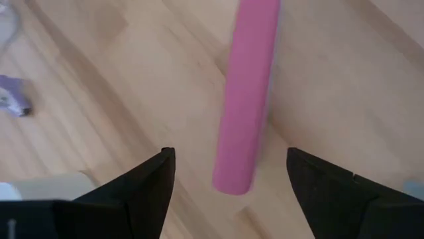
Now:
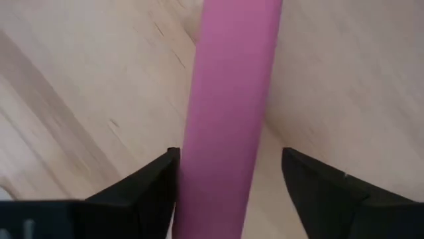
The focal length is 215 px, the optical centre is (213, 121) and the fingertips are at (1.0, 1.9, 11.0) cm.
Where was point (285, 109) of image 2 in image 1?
[288, 118]
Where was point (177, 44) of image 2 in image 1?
[212, 75]
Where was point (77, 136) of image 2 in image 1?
[140, 138]
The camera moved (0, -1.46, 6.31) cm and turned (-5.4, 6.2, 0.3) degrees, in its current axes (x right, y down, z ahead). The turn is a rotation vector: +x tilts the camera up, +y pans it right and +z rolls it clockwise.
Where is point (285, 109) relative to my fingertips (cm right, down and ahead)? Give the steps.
Match in image 1: (288, 118)
Lens distortion: small
Corrected for the turn = (288, 118) rotated by (5.4, -6.2, -0.3) degrees = (263, 98)
Parallax in x = 263 - 285 = -22 px
Pixels from centre = 263 - 213 = 50 px
Depth = (focal length × move right - pixels from centre × move ahead) / parallax = (215 × 0 - 50 × 6.31) / (-22) = (0 - 315.5) / (-22) = -315.5 / (-22) = 14.3 cm
Right of the camera = (x - centre x) × depth / focal length = (285 - 213) × 14.3 / 215 = 4.8 cm
Down from the camera = (y - centre y) × depth / focal length = (109 - 121) × 14.3 / 215 = -0.8 cm
Offset = (right, down, depth) - fingertips = (4.8, -0.8, 14.3) - (1.0, 1.9, 11.0) = (3.8, -2.7, 3.3) cm
Between the fingers? no
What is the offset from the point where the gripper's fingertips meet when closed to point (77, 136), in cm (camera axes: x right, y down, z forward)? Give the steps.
Match in image 1: (140, 138)
Lens distortion: small
Corrected for the turn = (140, 138) rotated by (5.4, -6.2, -0.3) degrees = (113, 118)
Parallax in x = 113 - 77 = 36 px
Pixels from centre = 113 - 213 = -100 px
Depth = (focal length × move right - pixels from centre × move ahead) / parallax = (215 × 0 - (-100) × 6.31) / 36 = (0 - (-631)) / 36 = 631 / 36 = 17.5 cm
Right of the camera = (x - centre x) × depth / focal length = (77 - 213) × 17.5 / 215 = -11.1 cm
Down from the camera = (y - centre y) × depth / focal length = (136 - 121) × 17.5 / 215 = 1.2 cm
Offset = (right, down, depth) - fingertips = (-11.1, 1.2, 17.5) - (1.0, 1.9, 11.0) = (-12.1, -0.7, 6.5) cm
Between the fingers? no
